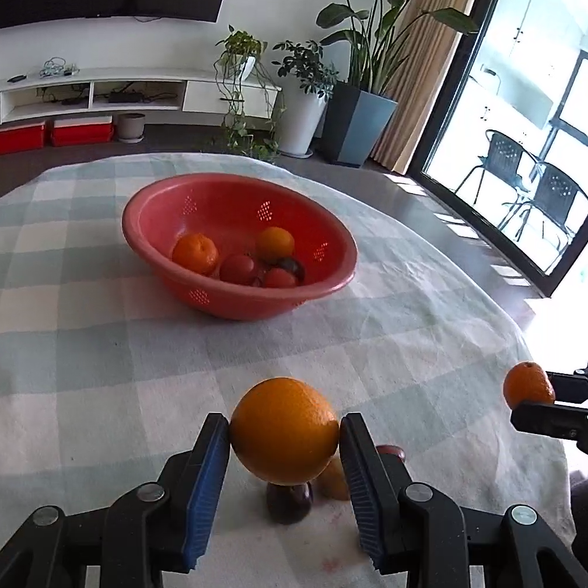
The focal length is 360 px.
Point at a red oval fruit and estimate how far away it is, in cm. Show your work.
Pixel: (237, 270)
Endpoints: (220, 269), (256, 269)
Size in the image = 256 - 220 = 36 px
True size ≈ 3.0 cm
Distance from the camera = focal length × true size / size in the image = 360 × 3.0 / 36 = 30.0 cm
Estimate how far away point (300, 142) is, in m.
2.010
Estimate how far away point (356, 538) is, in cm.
18.5
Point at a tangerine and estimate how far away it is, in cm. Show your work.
Pixel: (283, 426)
Endpoints: (239, 402), (328, 461)
Size in the image = √((328 - 239)² + (461 - 402)²) = 107 px
True size ≈ 3.6 cm
Distance from the camera = focal length × true size / size in the image = 360 × 3.6 / 107 = 12.1 cm
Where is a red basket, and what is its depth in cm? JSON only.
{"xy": [224, 207], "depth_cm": 35.5}
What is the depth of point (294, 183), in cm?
52.5
